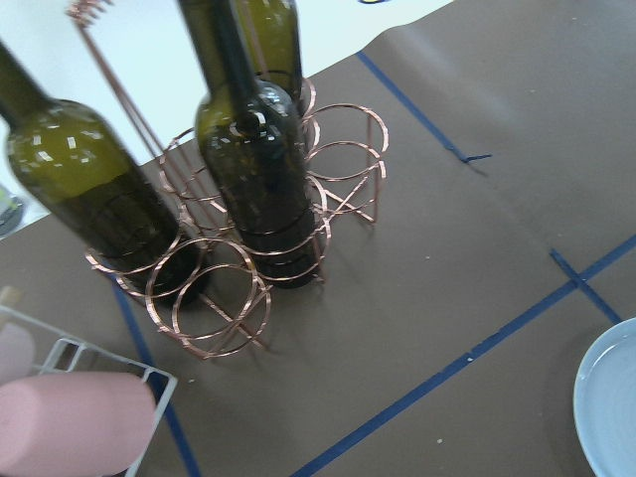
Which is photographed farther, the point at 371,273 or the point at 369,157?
the point at 369,157

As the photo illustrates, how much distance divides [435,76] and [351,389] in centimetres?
40.0

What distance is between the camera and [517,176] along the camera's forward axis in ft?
1.697

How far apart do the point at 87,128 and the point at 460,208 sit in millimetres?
371

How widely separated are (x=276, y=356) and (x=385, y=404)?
115mm

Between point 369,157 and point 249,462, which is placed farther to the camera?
point 369,157

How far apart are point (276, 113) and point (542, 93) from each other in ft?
1.321

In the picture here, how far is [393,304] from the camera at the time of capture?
473 mm

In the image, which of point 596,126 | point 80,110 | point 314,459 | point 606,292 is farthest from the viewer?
point 596,126

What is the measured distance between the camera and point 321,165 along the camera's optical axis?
0.552 meters

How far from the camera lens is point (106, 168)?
335mm

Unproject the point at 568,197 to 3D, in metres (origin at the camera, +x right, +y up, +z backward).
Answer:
(0.271, 0.048, -0.500)

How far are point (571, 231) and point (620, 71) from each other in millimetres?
238

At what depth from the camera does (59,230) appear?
554 mm

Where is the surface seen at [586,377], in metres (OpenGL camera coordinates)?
(0.245, -0.124, -0.420)

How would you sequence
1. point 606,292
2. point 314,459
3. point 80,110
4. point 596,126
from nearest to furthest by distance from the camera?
point 80,110, point 314,459, point 606,292, point 596,126

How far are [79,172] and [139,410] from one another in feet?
0.672

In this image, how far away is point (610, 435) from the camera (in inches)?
15.74

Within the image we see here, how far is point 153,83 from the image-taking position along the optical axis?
0.643 m

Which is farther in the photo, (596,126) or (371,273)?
(596,126)

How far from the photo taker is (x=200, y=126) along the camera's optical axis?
30.8cm

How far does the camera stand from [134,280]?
0.440 meters

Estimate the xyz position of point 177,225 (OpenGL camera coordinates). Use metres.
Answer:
(-0.136, 0.016, -0.447)
